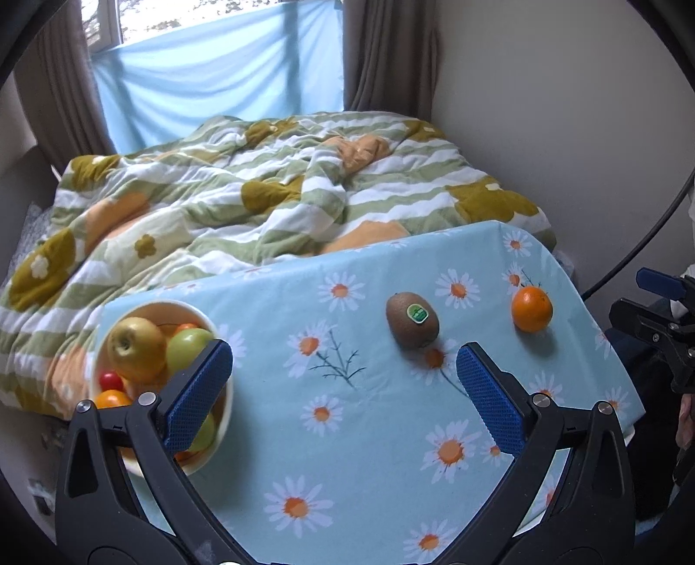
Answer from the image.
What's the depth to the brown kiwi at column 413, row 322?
~25.1 centimetres.
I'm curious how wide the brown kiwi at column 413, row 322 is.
~4.8 centimetres.
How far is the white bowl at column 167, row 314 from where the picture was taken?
~25.6 centimetres.
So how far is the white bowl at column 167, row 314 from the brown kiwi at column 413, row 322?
~27.1 centimetres.
